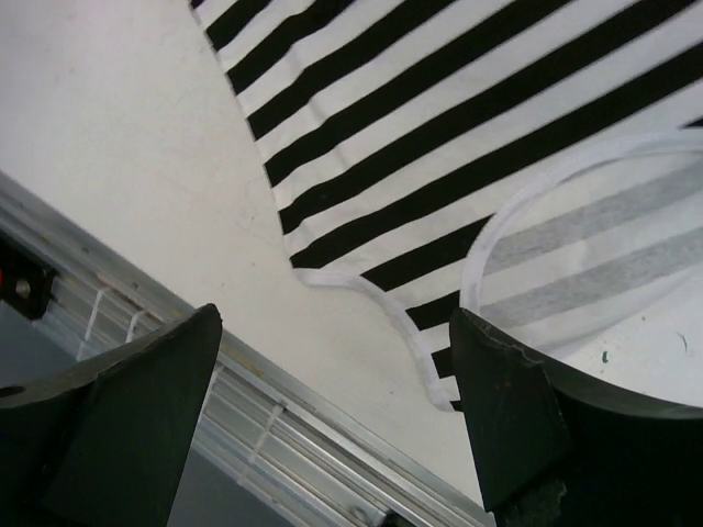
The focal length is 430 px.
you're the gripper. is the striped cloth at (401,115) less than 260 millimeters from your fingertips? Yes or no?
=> Yes
